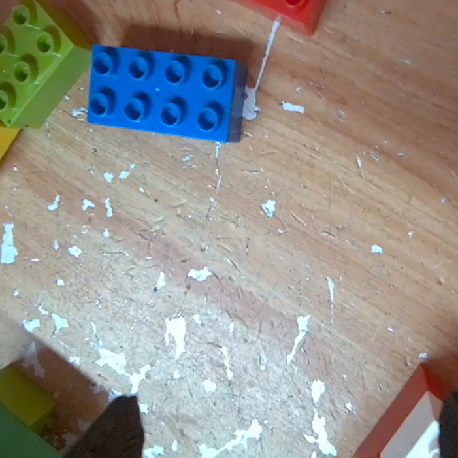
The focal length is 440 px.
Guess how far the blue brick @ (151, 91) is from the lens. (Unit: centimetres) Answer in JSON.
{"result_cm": 18.9}
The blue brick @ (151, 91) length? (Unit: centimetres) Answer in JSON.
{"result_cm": 6.8}
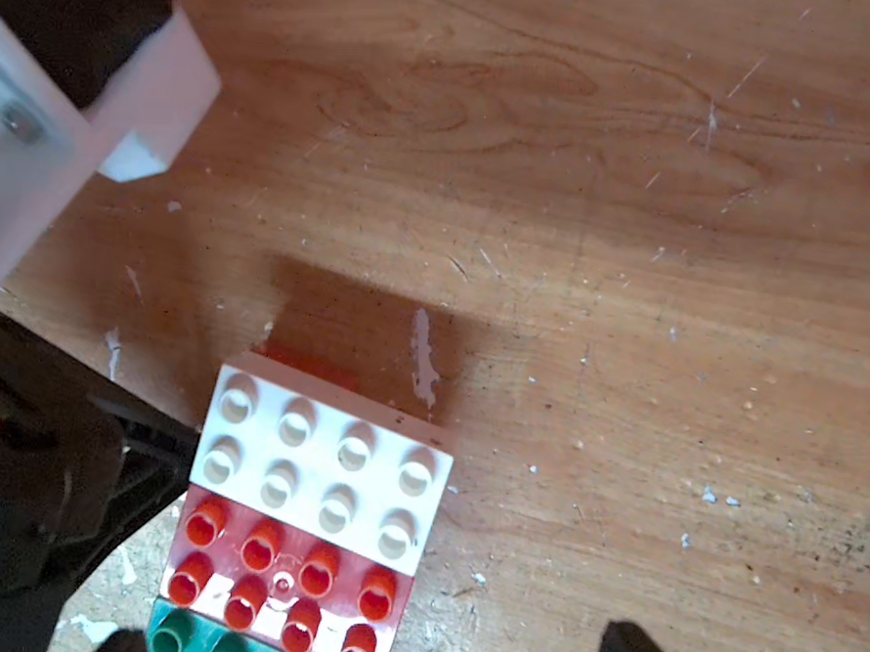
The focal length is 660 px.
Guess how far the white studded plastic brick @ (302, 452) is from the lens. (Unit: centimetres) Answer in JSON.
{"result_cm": 17.1}
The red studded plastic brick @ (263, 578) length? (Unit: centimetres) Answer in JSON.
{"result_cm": 6.3}
